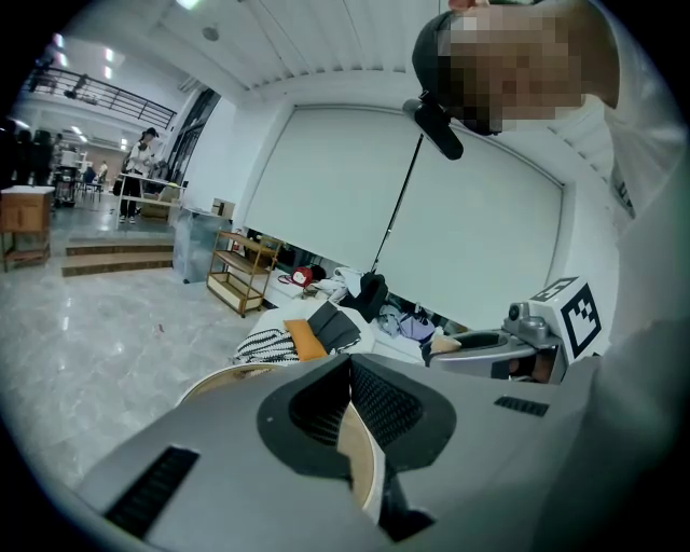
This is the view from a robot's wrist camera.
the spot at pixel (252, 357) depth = 811mm
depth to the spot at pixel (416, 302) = 1429mm
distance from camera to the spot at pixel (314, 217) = 1639mm
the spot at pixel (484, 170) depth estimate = 1114mm
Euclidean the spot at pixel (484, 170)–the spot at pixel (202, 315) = 2895mm
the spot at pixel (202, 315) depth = 1112mm
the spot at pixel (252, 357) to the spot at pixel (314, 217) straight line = 1382mm
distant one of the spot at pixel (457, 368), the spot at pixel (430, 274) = The spot at pixel (430, 274)
